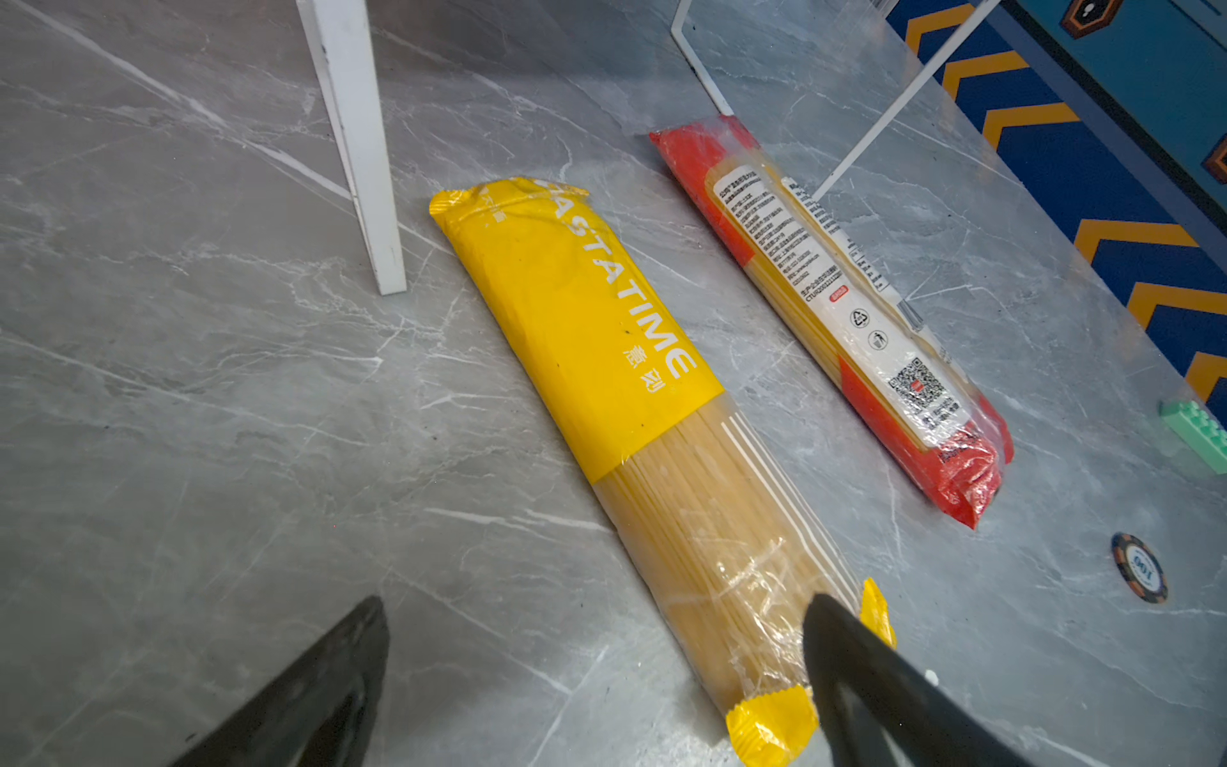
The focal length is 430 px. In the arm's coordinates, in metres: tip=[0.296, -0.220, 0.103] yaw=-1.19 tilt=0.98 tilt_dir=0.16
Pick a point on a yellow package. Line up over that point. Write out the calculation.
Yellow package: pixel (735, 555)
Going straight down, the gripper lands at: (532, 617)
Gap right in the image: about 0.074 m
Gap up in the image: about 0.021 m
Image right, in the arm's axes = (cos(yaw), sin(yaw)) = (cos(-1.19), sin(-1.19)) = (0.372, -0.928)
Image up, in the arm's axes = (-sin(yaw), cos(yaw)) = (0.928, 0.372)
Move = gap right * image right + gap up * image up = 0.074 * (0.372, -0.928) + 0.021 * (0.928, 0.372) = (0.047, -0.061) m
Target = tip + move = (0.296, -0.220) + (0.047, -0.061) = (0.343, -0.281) m
Length of the move = sqrt(0.047^2 + (-0.061)^2) = 0.077 m
Lined up already (within 0.02 m)? 0.077 >= 0.02, so no
